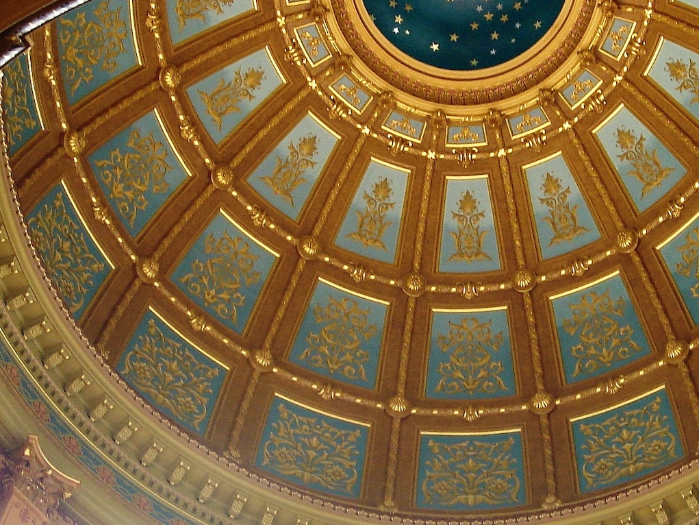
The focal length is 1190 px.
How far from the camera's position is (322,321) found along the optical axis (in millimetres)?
23781

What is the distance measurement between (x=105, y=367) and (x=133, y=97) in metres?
5.47

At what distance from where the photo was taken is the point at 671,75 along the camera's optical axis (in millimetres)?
23382

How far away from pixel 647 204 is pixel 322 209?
664 centimetres

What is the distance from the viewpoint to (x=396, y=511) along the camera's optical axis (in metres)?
20.9

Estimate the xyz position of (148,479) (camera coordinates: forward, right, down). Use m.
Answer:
(19.14, -3.18, 3.45)

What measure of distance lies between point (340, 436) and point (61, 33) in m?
8.68

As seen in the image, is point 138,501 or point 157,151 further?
point 157,151

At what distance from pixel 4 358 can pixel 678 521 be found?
10.9 meters

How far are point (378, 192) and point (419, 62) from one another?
2943 mm

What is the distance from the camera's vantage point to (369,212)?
25.0m

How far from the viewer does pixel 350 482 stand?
850 inches

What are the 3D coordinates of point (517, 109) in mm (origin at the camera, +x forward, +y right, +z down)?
(24998, 3563, -3237)

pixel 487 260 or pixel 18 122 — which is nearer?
pixel 18 122

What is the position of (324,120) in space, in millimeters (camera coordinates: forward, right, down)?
(25020, -497, -2958)

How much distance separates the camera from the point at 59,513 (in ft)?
56.6

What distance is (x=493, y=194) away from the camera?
25.0m

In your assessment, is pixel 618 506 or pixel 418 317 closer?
pixel 618 506

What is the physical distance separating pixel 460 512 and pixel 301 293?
220 inches

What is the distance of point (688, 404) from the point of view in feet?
69.0

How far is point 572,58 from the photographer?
966 inches
